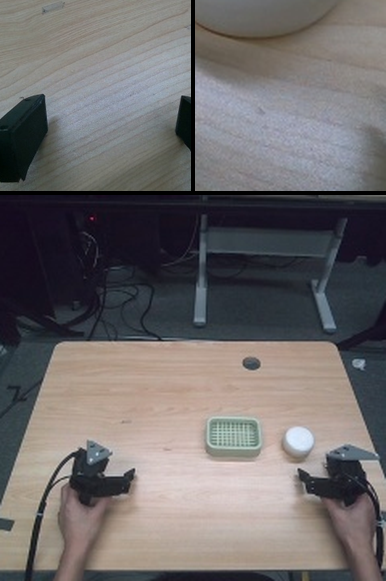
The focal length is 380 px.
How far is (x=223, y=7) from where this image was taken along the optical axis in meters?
0.105

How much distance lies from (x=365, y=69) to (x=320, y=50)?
1.5cm

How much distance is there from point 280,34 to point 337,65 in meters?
0.021

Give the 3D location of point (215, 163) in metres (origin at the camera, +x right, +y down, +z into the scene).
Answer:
(-0.021, 0.019, 0.103)

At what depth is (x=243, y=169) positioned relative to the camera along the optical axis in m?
0.103

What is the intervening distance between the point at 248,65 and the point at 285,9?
0.022 m

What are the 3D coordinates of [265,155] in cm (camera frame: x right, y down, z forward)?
(-0.7, 1.6, 10.6)

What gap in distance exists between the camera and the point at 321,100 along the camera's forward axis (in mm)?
116

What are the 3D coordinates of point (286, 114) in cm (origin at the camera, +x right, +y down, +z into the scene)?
(-0.1, 0.6, 11.2)

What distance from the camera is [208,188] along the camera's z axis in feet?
0.326

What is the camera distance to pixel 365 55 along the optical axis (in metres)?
0.126

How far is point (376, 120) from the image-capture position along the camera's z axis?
0.116 m

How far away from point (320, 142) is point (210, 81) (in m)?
0.037

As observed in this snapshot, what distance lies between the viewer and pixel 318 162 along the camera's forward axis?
0.108 metres

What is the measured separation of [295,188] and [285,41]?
0.154 feet

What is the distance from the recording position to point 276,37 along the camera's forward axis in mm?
124

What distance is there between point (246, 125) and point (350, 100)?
0.105ft

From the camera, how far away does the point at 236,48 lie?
0.394ft
